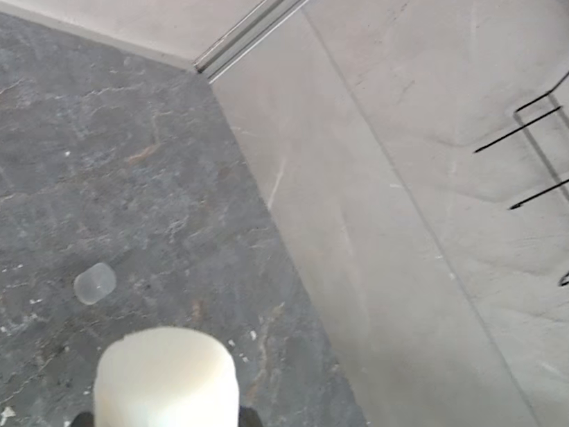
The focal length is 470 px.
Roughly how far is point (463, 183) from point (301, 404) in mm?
347

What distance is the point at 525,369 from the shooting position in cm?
68.6

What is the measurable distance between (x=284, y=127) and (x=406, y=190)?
208 mm

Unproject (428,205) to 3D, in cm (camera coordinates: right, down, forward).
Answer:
(18.8, -1.4, 71.7)

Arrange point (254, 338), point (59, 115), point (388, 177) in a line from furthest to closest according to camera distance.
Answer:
point (388, 177) > point (254, 338) > point (59, 115)

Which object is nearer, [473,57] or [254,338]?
[254,338]

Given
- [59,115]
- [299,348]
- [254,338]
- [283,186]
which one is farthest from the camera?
[283,186]

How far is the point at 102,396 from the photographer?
0.217 ft

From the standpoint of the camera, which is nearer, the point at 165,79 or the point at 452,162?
the point at 165,79

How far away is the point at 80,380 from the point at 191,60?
575 millimetres

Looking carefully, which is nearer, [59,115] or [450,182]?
[59,115]

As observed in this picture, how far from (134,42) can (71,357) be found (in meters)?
0.47

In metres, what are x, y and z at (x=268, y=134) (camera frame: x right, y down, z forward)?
(-0.033, -0.128, 0.801)

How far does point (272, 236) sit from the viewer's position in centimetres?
71.2

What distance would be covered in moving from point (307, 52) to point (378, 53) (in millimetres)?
108

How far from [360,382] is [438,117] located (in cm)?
38.0

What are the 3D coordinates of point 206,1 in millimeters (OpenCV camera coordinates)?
(-116, -292, 657)

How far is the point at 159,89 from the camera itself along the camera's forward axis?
0.62 meters

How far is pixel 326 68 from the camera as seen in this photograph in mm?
755

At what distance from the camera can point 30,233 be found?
34.3 centimetres

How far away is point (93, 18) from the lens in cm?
54.8

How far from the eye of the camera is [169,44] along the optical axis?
703mm

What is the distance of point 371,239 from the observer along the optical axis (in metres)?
0.75
